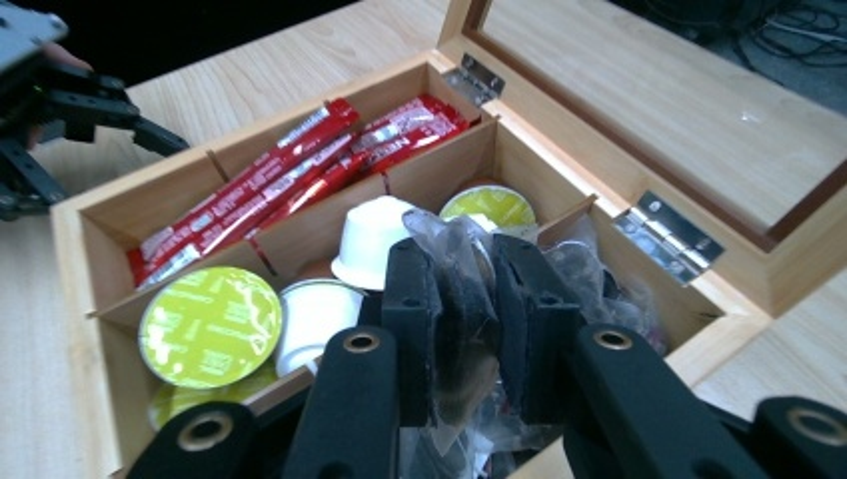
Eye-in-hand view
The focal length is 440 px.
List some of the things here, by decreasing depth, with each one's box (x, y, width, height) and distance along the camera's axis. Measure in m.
- red stick packet: [352, 94, 115, 58], 0.266 m
- red stick packet: [364, 114, 103, 60], 0.250 m
- wooden box: [54, 0, 793, 475], 0.175 m

